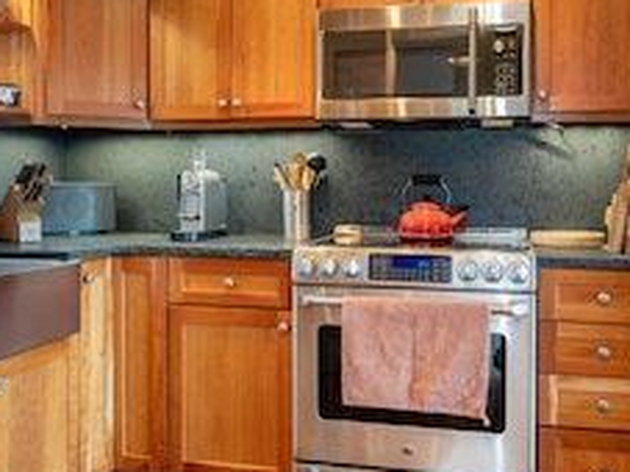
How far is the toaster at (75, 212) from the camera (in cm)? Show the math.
Opposite edges: (43, 208), (116, 208)
True size ~ 30.8 cm
Size in pixels = 116 - 43 = 73 px
Focal length ~ 810 px
Distance = focal length * true size / size in pixels = 810 * 30.8 / 73 = 341.8 cm
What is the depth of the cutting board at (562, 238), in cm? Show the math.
Opposite edges: (529, 239), (604, 239)
True size ~ 28.2 cm
Size in pixels = 604 - 529 = 75 px
Distance = focal length * true size / size in pixels = 810 * 28.2 / 75 = 304.6 cm
